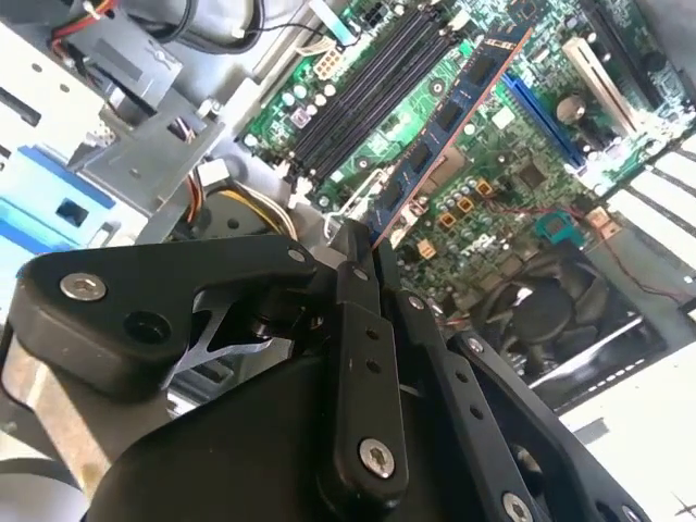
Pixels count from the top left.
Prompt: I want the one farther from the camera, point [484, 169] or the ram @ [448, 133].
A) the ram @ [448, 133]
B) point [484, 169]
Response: B) point [484, 169]

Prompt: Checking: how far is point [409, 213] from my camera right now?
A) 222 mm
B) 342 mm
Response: B) 342 mm

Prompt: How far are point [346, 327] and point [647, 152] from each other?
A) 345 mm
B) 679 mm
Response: A) 345 mm

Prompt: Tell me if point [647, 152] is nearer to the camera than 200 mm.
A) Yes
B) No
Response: B) No

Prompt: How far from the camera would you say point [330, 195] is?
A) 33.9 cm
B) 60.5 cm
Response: A) 33.9 cm

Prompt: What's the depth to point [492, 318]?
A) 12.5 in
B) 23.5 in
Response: A) 12.5 in

